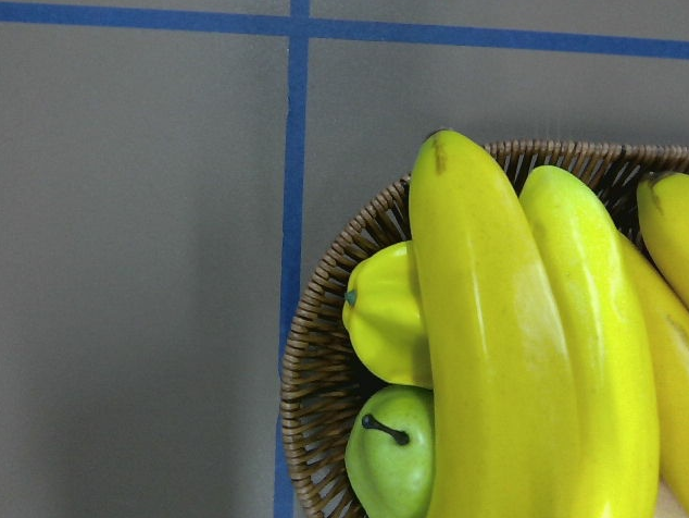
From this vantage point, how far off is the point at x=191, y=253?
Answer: The estimated depth of the point at x=191, y=253 from the camera is 0.257 m.
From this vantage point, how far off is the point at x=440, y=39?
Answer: The estimated depth of the point at x=440, y=39 from the camera is 0.265 m.
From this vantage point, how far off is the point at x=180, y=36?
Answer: The estimated depth of the point at x=180, y=36 from the camera is 0.255 m.
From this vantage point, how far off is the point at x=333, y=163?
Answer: The estimated depth of the point at x=333, y=163 from the camera is 0.261 m.
